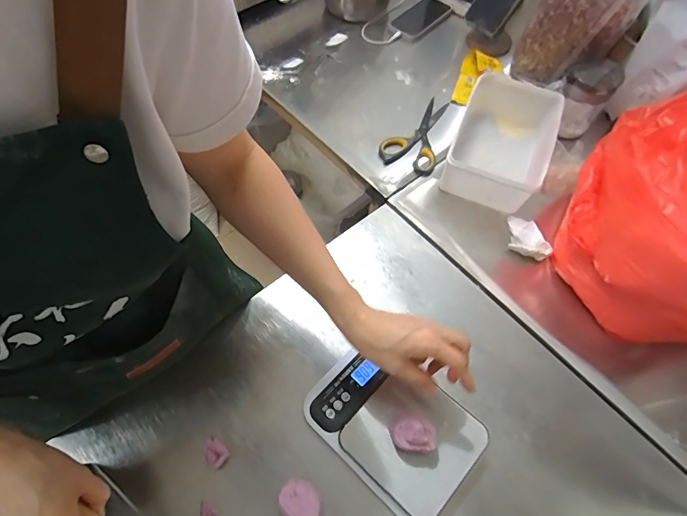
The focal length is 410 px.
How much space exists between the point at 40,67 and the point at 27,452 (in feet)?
1.102

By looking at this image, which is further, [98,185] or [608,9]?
[608,9]

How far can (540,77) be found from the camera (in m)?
0.829

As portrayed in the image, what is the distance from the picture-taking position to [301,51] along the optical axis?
33.99 inches

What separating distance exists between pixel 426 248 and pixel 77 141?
0.527m

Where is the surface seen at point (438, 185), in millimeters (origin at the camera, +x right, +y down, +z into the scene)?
(157, -120, 718)

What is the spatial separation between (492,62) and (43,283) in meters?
0.877

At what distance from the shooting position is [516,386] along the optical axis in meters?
0.555

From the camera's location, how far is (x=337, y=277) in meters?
0.430

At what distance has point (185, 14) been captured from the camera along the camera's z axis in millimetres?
224

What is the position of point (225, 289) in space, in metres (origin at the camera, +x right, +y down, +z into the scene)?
(-0.157, 0.042, 0.519)

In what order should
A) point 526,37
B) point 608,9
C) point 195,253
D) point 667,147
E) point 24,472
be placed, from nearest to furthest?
point 24,472 → point 195,253 → point 667,147 → point 608,9 → point 526,37

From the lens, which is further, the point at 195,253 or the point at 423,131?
the point at 423,131

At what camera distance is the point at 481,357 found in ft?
1.870

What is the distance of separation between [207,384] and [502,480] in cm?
39.3

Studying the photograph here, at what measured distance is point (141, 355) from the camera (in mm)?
407

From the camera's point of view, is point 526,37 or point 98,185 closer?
point 98,185

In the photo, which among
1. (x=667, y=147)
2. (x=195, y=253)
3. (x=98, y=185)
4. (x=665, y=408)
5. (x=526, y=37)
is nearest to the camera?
(x=98, y=185)

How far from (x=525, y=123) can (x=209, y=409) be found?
714 mm

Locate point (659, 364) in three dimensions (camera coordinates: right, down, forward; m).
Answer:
(0.441, 0.152, 0.604)

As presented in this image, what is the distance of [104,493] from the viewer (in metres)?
0.374

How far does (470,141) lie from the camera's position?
78.1cm

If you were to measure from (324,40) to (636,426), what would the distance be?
0.884 metres
